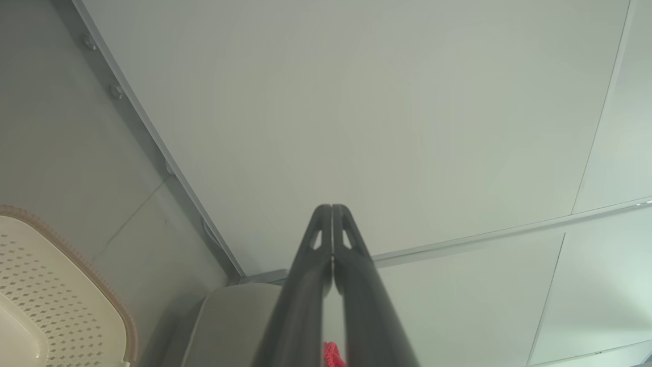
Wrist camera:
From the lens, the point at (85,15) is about 23 inches away.
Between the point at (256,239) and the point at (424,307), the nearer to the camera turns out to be the point at (256,239).
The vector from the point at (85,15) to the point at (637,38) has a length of 49 inches.
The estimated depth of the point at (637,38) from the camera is 23 inches.
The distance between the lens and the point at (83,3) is 23 inches.
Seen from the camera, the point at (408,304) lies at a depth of 44 inches.
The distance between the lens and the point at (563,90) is 26 inches.
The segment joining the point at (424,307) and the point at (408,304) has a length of 3 inches.
